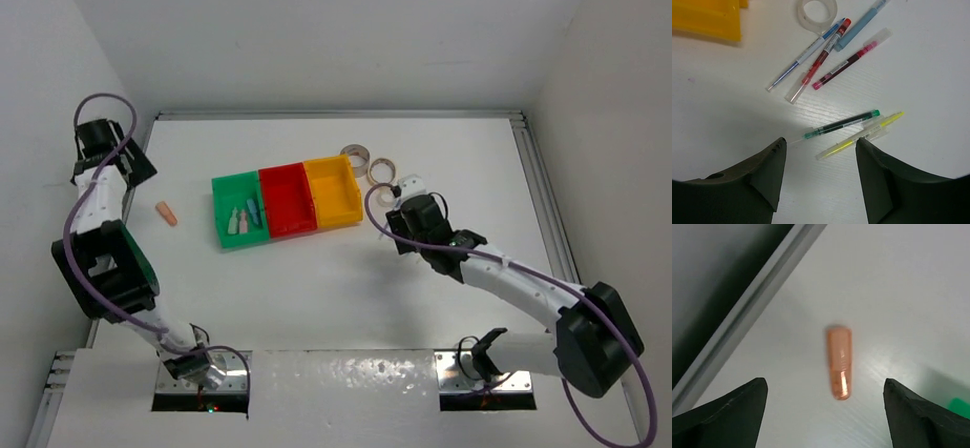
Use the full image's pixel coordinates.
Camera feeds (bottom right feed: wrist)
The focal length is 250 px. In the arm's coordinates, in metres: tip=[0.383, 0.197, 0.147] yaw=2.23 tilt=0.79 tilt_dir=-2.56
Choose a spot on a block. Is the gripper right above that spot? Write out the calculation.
Block: pixel (839, 362)
Where the gripper would land: (819, 357)
Gap right in the picture ≈ 0.023 m
Gap up in the picture ≈ -0.004 m
Picture right, in the arm's axes = (cos(yaw), sin(yaw)) = (cos(2.23), sin(2.23)) = (-0.612, 0.790)
Picture up, in the arm's axes = (-sin(yaw), cos(yaw)) = (-0.790, -0.612)
Move = gap right × picture right + gap up × picture up = 0.023 × (-0.612, 0.790) + (-0.004) × (-0.790, -0.612) = (-0.011, 0.021) m
Goal = tip + move = (0.383, 0.197) + (-0.011, 0.021) = (0.372, 0.218) m
Distance to move = √((-0.011)² + 0.021²) = 0.024 m
Lined up (within 0.02 m)? 0.024 ≥ 0.02, so no
